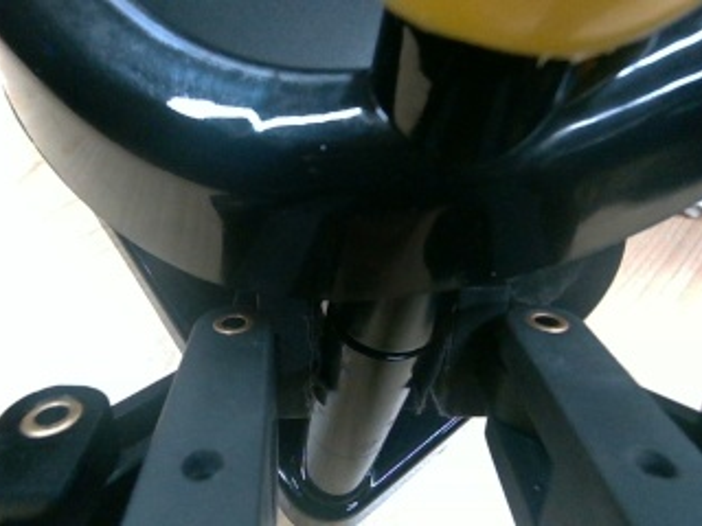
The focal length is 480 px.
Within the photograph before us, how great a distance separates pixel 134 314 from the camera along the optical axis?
0.488ft

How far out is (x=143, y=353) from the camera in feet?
0.459

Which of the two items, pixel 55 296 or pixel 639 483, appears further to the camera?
pixel 55 296

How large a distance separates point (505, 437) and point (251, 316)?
0.045 meters

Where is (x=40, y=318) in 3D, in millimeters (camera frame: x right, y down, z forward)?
(-97, 17, 143)

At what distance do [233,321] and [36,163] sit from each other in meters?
0.163

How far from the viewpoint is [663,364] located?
0.543 feet

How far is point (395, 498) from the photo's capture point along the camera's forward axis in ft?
0.411

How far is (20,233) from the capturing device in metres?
0.164

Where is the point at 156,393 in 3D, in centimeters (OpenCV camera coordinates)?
(-2.9, 2.0, 7.1)

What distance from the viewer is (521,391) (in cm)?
7.0

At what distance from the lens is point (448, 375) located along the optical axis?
85 millimetres

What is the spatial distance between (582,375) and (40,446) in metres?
0.069

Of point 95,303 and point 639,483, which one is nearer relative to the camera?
point 639,483

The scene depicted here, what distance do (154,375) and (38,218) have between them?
0.274 ft

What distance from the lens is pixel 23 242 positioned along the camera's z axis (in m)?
0.161

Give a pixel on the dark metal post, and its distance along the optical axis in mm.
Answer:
(380, 371), 86 mm
